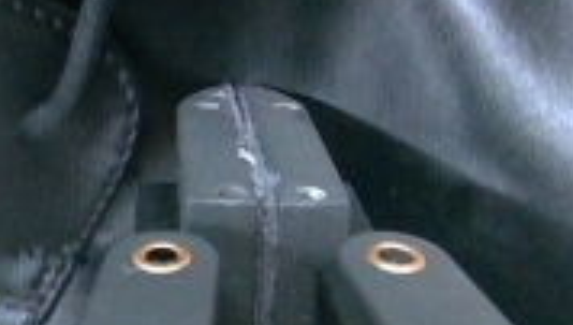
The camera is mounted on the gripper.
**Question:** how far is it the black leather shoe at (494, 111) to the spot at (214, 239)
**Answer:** That's roughly 47 mm.

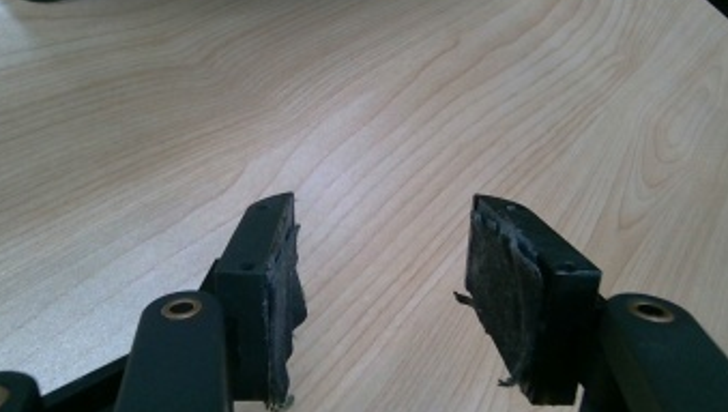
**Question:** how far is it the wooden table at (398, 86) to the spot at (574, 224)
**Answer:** That's roughly 106 mm.

